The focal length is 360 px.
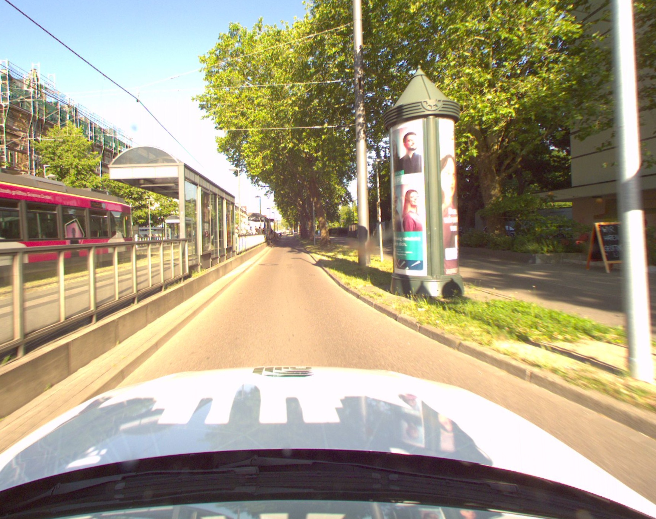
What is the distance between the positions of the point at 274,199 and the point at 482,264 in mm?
62145

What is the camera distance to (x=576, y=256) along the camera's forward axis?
545 inches

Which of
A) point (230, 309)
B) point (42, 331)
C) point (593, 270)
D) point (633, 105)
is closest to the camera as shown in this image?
point (42, 331)

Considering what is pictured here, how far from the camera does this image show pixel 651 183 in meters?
15.4

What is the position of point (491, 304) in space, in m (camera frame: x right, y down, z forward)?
(2.84, 0.76, 7.01)

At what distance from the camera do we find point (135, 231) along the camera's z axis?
730 inches

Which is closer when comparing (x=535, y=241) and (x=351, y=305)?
(x=351, y=305)

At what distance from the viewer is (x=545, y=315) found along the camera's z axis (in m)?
6.18

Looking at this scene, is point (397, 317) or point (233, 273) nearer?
point (397, 317)

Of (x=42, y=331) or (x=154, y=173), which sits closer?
(x=42, y=331)

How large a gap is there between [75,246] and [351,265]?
12.7 metres

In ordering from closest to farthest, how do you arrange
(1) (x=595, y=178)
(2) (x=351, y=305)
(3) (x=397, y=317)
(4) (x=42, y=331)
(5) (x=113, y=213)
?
1. (4) (x=42, y=331)
2. (3) (x=397, y=317)
3. (2) (x=351, y=305)
4. (5) (x=113, y=213)
5. (1) (x=595, y=178)

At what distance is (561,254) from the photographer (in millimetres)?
13804

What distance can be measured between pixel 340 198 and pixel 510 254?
41933mm

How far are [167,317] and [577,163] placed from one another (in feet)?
74.8

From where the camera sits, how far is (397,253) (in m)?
8.89

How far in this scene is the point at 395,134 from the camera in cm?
864

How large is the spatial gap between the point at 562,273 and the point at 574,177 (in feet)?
43.3

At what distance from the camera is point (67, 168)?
106ft

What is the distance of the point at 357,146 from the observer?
15275mm

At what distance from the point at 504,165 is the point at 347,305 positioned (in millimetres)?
12710

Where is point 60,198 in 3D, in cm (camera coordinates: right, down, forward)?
(-966, -212, 1163)

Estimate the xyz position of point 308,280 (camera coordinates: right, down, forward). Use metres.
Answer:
(-0.74, 0.67, 12.20)
